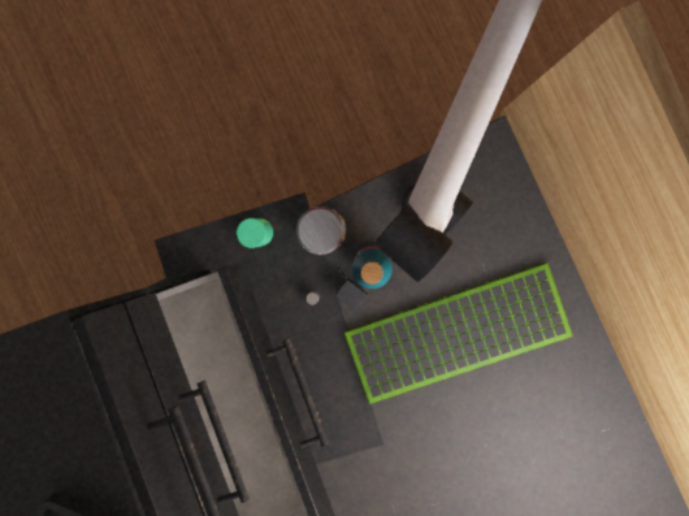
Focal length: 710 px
Input: what is distance between the cylinder @ column 254, row 232 and the keyboard @ column 458, row 333
(in cm) No need to be exact. Just the number.
Output: 38
Input: distance camera point column 73, row 484
(in cm) No need to be exact. Just the number.
Output: 65
Input: Say how far point column 546, row 303 is from the can @ column 321, row 230. (in cm) No need to be exact. Just the number.
Output: 40
Input: is the cylinder @ column 254, row 232 further away than 83 centimeters from cam
True or false?
Output: True.
Input: What is the true 3D distance from point column 73, row 484 to the block @ column 351, row 294 (cm)? No need to be exact. Just the number.
Output: 61
Input: Estimate depth: point column 546, row 303. (in cm) No need to be exact. Just the number.
Output: 119
Input: Distance between point column 302, row 219 and point column 312, row 238 please
(in cm) No need to be exact. Just the number.
Output: 3
